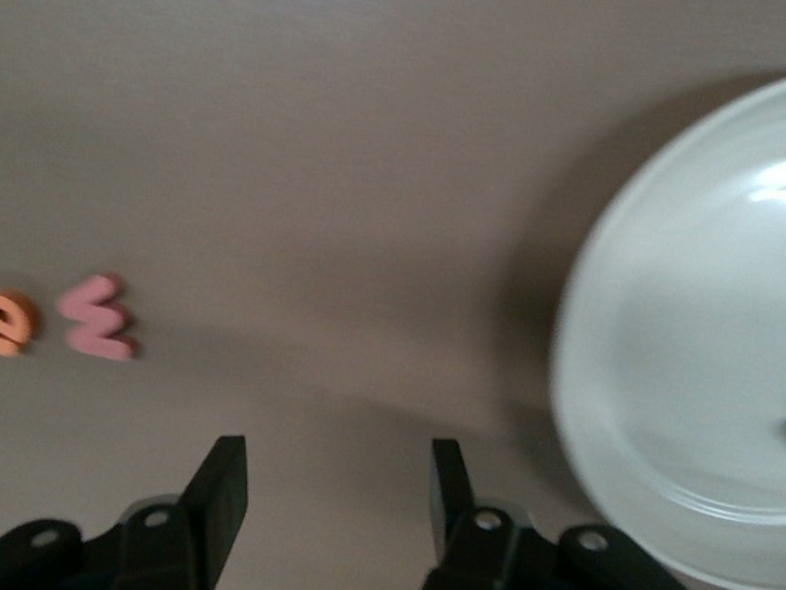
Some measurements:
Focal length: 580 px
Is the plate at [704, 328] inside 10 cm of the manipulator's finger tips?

no

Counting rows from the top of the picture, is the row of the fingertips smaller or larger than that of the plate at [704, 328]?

larger

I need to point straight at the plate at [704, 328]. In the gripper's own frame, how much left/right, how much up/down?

right: 13.6 cm / up: 2.7 cm

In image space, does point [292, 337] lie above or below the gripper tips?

above

